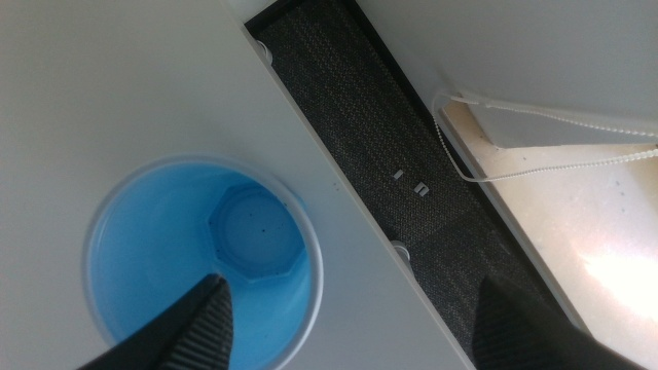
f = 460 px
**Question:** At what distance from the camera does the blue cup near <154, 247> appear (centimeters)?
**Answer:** 18.0 cm.

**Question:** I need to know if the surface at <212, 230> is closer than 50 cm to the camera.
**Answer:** Yes.

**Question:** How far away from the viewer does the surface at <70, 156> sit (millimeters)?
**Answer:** 222 mm.

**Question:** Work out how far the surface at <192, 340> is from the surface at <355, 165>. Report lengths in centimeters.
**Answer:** 81.9 cm.

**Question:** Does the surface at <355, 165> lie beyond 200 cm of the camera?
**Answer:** No.

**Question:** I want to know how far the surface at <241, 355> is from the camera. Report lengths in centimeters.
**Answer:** 18.4 cm.

